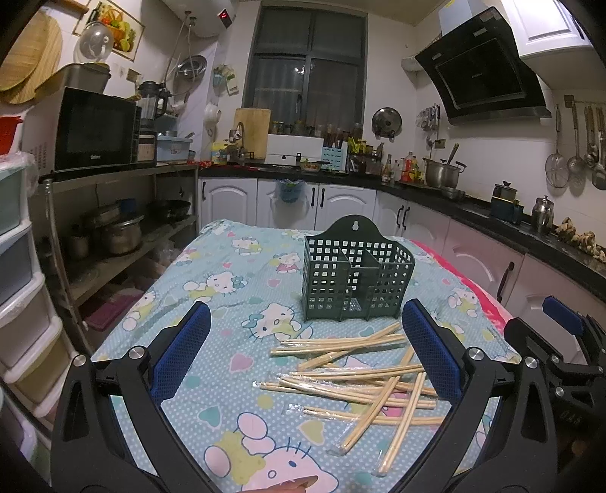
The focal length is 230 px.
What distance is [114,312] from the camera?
588 millimetres

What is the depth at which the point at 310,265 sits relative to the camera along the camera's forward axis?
33.5 centimetres

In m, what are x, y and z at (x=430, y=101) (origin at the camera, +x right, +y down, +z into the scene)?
(1.157, -1.268, 1.610)

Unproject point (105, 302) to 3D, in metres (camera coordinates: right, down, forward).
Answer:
(-0.733, 0.225, 0.616)

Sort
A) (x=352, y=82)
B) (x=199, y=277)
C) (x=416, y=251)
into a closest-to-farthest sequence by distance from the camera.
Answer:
(x=199, y=277)
(x=416, y=251)
(x=352, y=82)

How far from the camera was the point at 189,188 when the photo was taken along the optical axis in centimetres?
145.3

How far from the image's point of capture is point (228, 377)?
0.234m

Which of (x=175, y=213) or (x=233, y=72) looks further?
(x=233, y=72)

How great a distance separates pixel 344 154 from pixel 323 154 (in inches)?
7.48

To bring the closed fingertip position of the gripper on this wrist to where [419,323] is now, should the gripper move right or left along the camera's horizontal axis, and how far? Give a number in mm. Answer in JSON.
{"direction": "right", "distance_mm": 53}

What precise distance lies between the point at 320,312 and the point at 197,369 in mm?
210

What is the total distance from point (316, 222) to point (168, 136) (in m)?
1.105

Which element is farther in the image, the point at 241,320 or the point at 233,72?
the point at 233,72

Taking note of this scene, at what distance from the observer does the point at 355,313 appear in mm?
373

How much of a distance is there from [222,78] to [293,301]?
2092 millimetres

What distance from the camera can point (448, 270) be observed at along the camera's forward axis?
1.864ft

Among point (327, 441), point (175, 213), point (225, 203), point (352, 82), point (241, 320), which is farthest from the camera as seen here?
point (352, 82)

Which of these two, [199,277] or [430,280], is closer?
[199,277]

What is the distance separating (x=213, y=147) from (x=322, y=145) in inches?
38.08

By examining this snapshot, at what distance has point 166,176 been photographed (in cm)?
141.7

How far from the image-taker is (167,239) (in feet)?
3.679

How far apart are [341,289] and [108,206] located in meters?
1.045

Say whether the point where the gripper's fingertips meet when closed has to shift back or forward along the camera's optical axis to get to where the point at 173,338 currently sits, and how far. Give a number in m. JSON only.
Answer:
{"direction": "back", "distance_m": 0.055}

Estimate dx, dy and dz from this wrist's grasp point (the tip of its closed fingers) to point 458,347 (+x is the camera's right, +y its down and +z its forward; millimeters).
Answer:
(60, 6, -62)

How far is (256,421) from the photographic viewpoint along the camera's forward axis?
7.17 inches

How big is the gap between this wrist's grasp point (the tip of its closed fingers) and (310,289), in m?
0.222

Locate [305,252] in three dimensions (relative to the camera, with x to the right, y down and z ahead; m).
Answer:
(0.005, 0.017, 0.368)
